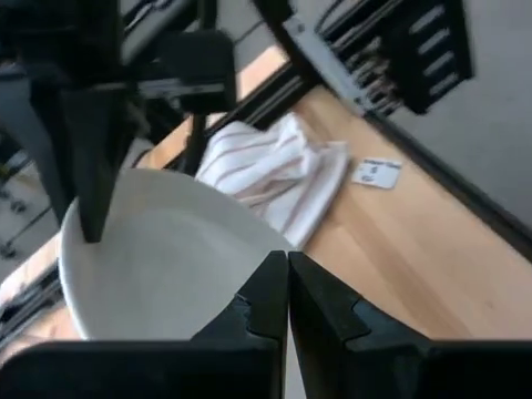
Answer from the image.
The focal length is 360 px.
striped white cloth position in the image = (x=278, y=172)
